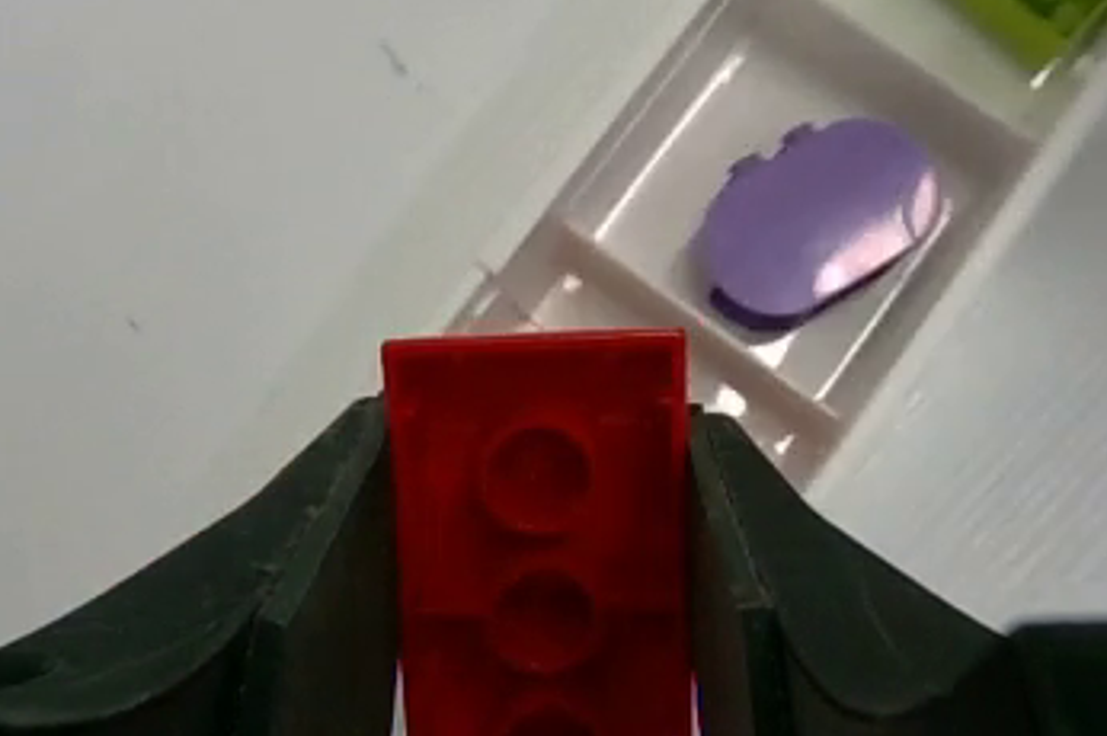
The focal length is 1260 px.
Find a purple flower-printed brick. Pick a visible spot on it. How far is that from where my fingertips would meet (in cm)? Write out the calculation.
Where the fingertips would meet: pixel (550, 433), depth ≈ 14.9 cm
Purple flower-printed brick: pixel (811, 219), depth ≈ 31.7 cm
Ahead = object depth − fingertip depth = 31.7 − 14.9 = 16.8 cm
Right of the fingertips ≈ 5.8 cm
Down from the fingertips ≈ -3.3 cm
Total distance = √(ahead² + right² + down²) = √(16.8² + 5.8² + (-3.3)²) = 18.1 cm
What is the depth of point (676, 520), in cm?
13.5
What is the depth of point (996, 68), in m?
0.353
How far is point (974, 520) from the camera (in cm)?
33.6
